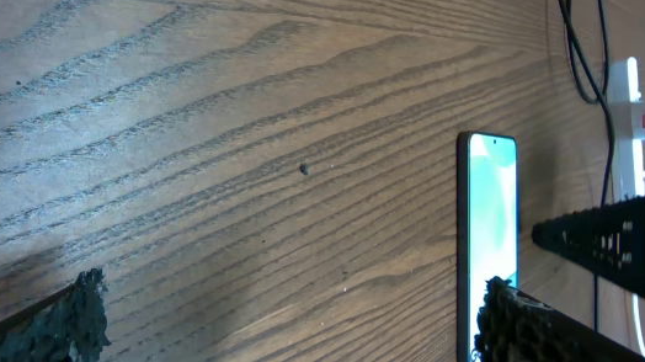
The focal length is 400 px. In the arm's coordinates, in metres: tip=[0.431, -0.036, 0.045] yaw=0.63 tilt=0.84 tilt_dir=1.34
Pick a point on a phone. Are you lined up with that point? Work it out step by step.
Phone: pixel (486, 149)
Spot straight below the gripper: (188, 263)
Gap right in the picture ≈ 0.210 m
Gap up in the picture ≈ 0.051 m
Picture right, in the arm's axes = (cos(yaw), sin(yaw)) = (cos(0.63), sin(0.63)) = (0.808, 0.589)
Picture up, in the arm's axes = (-sin(yaw), cos(yaw)) = (-0.589, 0.808)
Move = gap right · picture right + gap up · picture up = 0.210 · (0.808, 0.589) + 0.051 · (-0.589, 0.808) = (0.140, 0.165) m
Goal = tip + move = (0.431, -0.036) + (0.140, 0.165) = (0.571, 0.129) m
Distance to move = √(0.140² + 0.165²) = 0.216 m
Lined up (within 0.02 m)? 0.216 ≥ 0.02, so no
